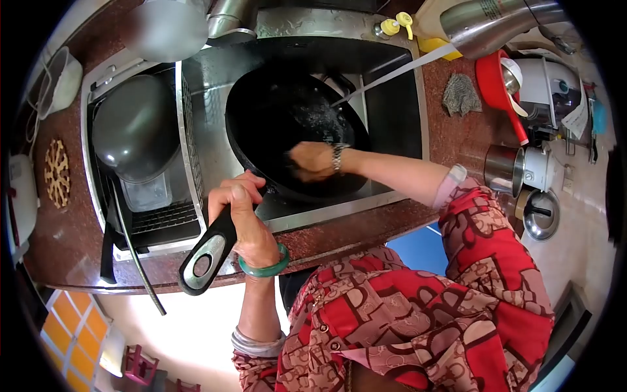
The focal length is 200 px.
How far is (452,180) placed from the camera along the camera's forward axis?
0.224m

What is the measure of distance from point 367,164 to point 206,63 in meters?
0.446

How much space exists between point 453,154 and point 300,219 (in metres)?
0.411

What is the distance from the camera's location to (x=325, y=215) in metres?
0.360

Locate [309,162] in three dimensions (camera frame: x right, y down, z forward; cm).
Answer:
(-0.7, -5.3, 31.7)

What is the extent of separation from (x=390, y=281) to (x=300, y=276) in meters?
0.366

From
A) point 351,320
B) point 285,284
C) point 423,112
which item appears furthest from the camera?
point 285,284

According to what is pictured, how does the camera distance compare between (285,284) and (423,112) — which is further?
(285,284)

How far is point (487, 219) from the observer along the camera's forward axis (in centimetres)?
16.3

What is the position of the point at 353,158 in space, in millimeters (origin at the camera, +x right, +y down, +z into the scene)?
(57, -55, 293)

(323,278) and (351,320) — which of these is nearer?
(351,320)

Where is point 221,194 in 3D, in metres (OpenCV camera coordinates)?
(-0.092, -0.001, 0.186)

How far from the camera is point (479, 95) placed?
0.399 metres

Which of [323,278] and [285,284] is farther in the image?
[285,284]

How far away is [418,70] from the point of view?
1.060ft

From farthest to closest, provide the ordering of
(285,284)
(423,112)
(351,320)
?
1. (285,284)
2. (423,112)
3. (351,320)

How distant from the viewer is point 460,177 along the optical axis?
22.0 cm

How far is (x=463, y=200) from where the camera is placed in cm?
20.7

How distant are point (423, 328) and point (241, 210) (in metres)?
0.204

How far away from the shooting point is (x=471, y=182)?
0.211 m

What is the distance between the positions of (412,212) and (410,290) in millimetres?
284

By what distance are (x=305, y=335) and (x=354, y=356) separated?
94mm

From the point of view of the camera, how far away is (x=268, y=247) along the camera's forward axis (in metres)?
0.194
